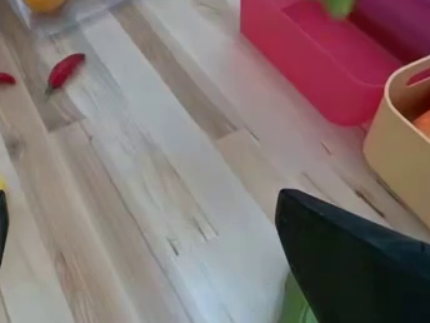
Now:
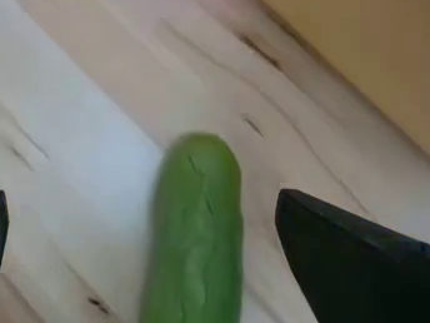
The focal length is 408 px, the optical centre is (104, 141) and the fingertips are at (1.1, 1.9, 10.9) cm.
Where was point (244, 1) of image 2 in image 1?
[361, 170]
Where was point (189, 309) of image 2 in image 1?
out of view
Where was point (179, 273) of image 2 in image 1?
[301, 315]
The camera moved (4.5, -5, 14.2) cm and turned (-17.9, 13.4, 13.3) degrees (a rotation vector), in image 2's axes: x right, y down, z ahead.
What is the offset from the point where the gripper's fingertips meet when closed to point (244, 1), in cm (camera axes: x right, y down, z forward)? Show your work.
In image 1: (361, 170)
Lens distortion: small
With the camera's turn undone = (361, 170) rotated by (17.9, -13.4, -13.3) degrees = (237, -2)
Shift in x = 237 - 244 = -7 px, too small to triangulate
Depth ≈ 23.1 cm
Right of the camera = (x - centre x) * depth / focal length = (244 - 104) * 23.1 / 408 = 7.9 cm
Down from the camera = (y - centre y) * depth / focal length = (1 - 141) * 23.1 / 408 = -7.9 cm
From the fingertips = (right, down, depth) - fingertips = (7.9, -7.9, 23.1) - (1.1, 1.9, 10.9) = (6.8, -9.8, 12.2) cm
If I closed now, would that point be between the fingertips? no
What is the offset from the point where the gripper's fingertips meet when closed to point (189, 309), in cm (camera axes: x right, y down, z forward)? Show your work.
In image 1: out of view, so can't triangulate
Depth ≈ 14.9 cm
Right of the camera = (x - centre x) * depth / focal length = (189 - 104) * 14.9 / 408 = 3.1 cm
Down from the camera = (y - centre y) * depth / focal length = (309 - 141) * 14.9 / 408 = 6.1 cm
From the fingertips = (right, down, depth) - fingertips = (3.1, 6.1, 14.9) - (1.1, 1.9, 10.9) = (2.0, 4.2, 4.0) cm
If I closed now, would that point be between the fingertips? no
